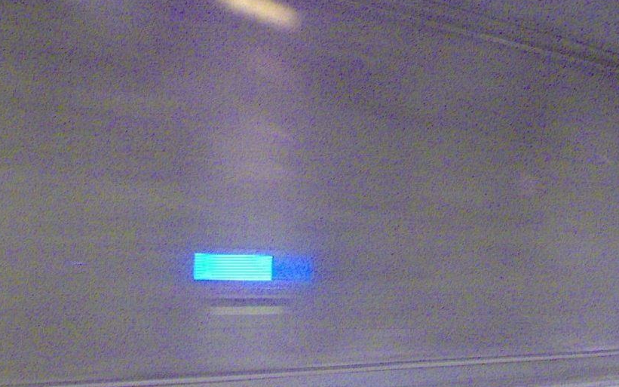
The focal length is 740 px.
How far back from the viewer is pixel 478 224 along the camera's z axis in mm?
11343

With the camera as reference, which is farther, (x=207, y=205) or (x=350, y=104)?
(x=350, y=104)

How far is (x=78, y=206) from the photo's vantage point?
8.01 m

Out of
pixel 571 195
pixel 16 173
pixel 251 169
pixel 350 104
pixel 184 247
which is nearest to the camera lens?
pixel 16 173

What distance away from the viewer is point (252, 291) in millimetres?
9040

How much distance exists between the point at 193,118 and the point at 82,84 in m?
1.32

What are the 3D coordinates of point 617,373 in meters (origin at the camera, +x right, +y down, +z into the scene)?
(4.72, 2.66, 11.32)

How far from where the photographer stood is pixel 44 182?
7.82 m

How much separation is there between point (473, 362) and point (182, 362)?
459 cm

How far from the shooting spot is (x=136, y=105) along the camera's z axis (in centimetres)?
839

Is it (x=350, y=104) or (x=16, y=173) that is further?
(x=350, y=104)

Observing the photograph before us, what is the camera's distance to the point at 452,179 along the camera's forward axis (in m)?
11.1

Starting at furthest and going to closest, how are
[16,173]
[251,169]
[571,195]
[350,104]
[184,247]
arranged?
1. [571,195]
2. [350,104]
3. [251,169]
4. [184,247]
5. [16,173]

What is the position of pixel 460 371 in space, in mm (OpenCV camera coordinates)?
(2084, 2378, 10182)

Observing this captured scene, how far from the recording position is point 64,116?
7.98 metres

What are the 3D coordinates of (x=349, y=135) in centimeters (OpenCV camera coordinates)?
(53, -73, 1007)

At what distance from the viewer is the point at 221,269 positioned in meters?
8.90

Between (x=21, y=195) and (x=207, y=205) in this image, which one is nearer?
(x=21, y=195)

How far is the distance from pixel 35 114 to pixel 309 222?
3.61m

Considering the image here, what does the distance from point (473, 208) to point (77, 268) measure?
6.03m

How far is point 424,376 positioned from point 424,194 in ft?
8.47

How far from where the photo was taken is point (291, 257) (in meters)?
9.47

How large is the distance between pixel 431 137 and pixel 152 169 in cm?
428
